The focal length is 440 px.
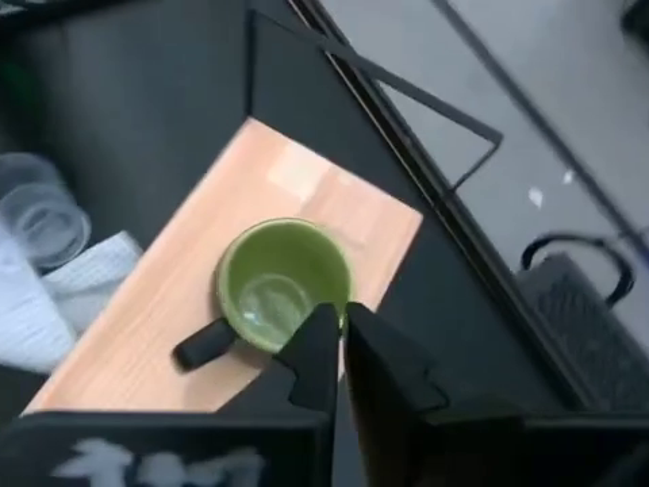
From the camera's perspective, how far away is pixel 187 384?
33.7 centimetres

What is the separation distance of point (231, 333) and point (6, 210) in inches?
10.75

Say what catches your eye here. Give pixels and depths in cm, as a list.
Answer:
- mug (281,287): 30.3 cm

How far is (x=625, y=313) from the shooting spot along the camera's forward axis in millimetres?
1540

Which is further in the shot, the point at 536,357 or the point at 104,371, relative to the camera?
the point at 536,357

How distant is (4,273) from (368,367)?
1.314ft

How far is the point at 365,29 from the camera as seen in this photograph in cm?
172.5

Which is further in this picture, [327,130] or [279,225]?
[327,130]

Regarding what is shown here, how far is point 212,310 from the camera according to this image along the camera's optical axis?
1.180 ft

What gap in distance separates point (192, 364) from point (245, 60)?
0.374 m

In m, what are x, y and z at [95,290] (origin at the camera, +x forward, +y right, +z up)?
(0.377, -0.205, -0.042)

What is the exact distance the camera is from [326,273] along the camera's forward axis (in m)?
0.297

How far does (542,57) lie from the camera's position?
6.205 feet

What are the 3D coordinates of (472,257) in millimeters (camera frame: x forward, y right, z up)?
(477, 156, -15)

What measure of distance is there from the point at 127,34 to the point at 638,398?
0.972 meters

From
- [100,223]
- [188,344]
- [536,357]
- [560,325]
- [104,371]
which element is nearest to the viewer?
[188,344]

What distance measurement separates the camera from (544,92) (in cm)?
182.5

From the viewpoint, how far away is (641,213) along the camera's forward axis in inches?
67.44
